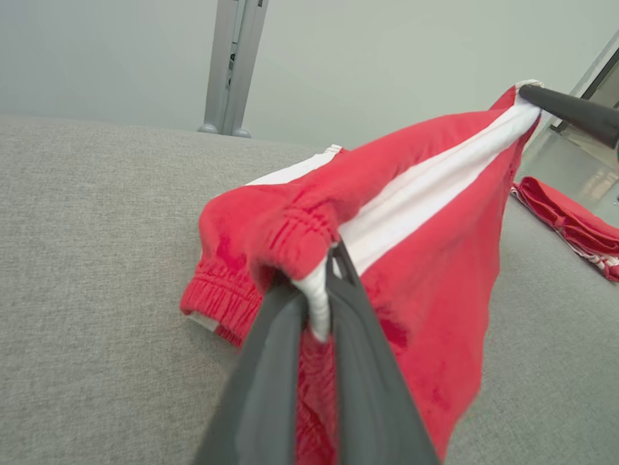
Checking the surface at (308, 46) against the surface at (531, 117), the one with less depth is the surface at (531, 117).
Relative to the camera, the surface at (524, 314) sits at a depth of 27 cm.
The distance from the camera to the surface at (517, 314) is 27 cm.
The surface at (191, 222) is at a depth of 22 cm.
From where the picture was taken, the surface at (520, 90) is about 25 cm away.
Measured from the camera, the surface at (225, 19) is 51 cm away.
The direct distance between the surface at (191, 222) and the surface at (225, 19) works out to 45 cm.
